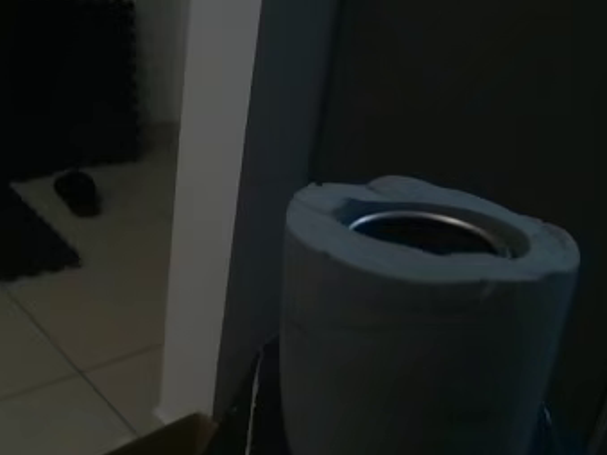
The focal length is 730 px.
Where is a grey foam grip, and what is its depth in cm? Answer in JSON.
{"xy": [418, 353], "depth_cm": 5.9}
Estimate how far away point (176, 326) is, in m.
1.009
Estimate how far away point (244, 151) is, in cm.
86.9
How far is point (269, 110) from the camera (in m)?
0.872
